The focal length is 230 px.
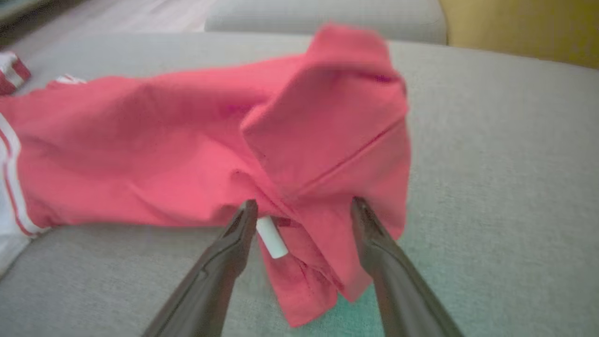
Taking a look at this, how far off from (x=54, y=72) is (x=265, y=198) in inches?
17.36

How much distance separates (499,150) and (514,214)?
61 millimetres

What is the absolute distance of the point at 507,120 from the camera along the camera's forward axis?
0.21m

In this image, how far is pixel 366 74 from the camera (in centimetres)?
8.0

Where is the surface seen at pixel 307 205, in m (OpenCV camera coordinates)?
(0.004, 0.009, 0.111)

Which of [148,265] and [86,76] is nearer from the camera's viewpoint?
[148,265]

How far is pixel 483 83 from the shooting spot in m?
0.25

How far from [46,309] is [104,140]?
0.13 metres

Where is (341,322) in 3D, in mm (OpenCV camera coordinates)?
(25, 81, 137)

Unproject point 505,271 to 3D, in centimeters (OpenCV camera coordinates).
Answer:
(13.2, 5.4, 14.3)

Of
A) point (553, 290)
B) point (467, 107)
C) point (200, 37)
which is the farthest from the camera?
point (200, 37)

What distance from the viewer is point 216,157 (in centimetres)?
14.5

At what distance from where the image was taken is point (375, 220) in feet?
0.30

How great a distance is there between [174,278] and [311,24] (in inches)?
20.72

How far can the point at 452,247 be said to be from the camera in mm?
153

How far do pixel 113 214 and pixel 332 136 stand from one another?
16.3 centimetres

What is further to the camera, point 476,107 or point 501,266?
point 476,107

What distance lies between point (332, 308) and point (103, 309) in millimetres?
155

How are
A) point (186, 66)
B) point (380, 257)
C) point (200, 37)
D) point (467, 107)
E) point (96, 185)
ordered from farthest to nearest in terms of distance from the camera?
point (200, 37), point (186, 66), point (467, 107), point (96, 185), point (380, 257)

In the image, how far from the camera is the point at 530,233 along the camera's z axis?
0.15 metres

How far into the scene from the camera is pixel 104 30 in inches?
52.14

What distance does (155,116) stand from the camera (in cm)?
15.3

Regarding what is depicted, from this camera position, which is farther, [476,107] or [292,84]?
[476,107]
